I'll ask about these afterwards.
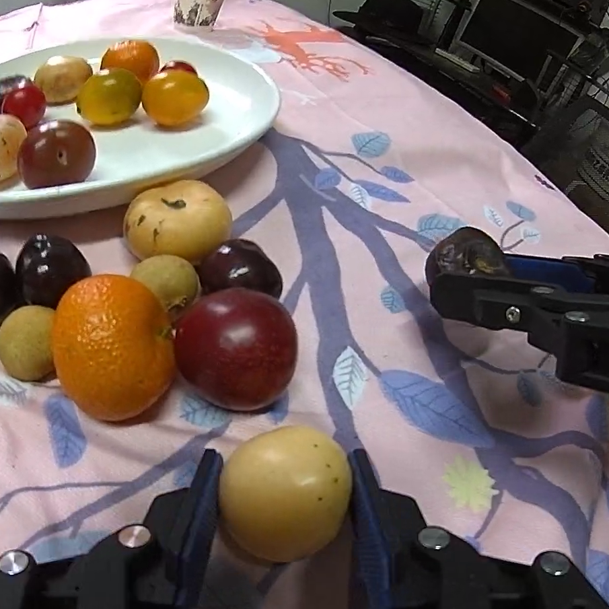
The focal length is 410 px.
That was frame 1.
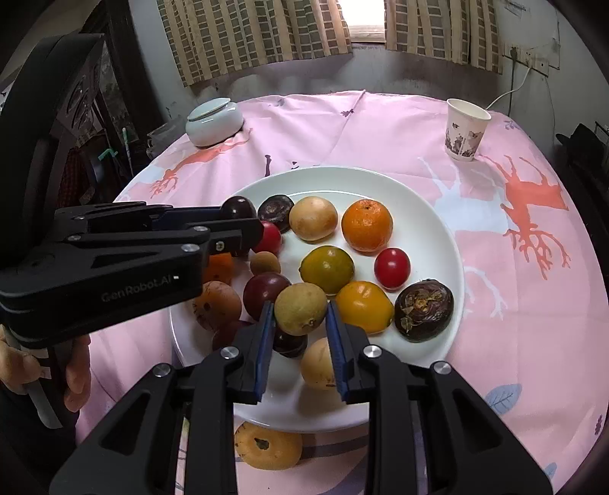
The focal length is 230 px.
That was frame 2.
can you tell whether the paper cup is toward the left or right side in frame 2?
Right.

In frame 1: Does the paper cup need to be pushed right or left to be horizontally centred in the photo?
Right.

